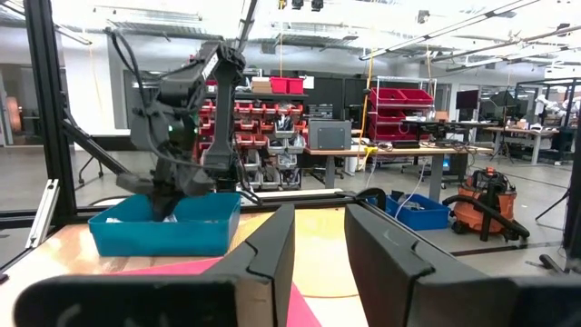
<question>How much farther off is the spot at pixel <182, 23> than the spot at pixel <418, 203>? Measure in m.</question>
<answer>1.63</answer>
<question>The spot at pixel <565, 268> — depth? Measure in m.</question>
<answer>1.94</answer>
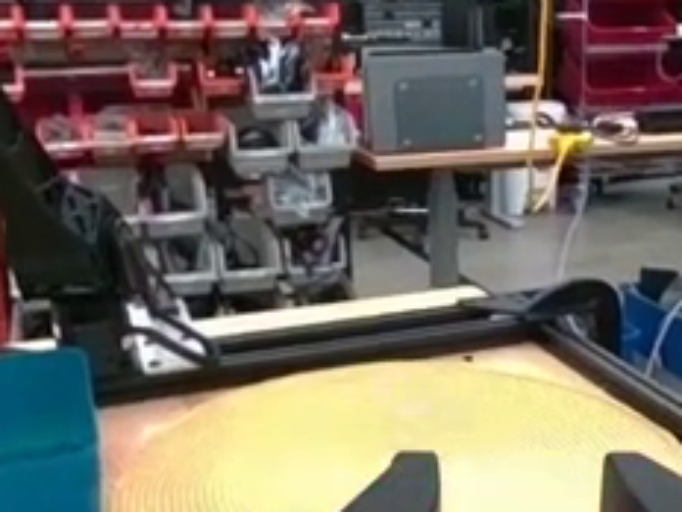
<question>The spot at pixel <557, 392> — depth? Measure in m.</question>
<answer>0.70</answer>
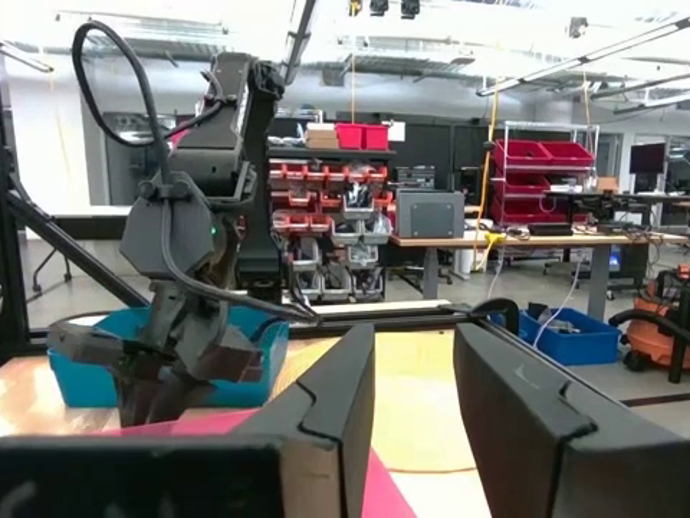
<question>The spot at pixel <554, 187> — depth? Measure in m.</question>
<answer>3.21</answer>
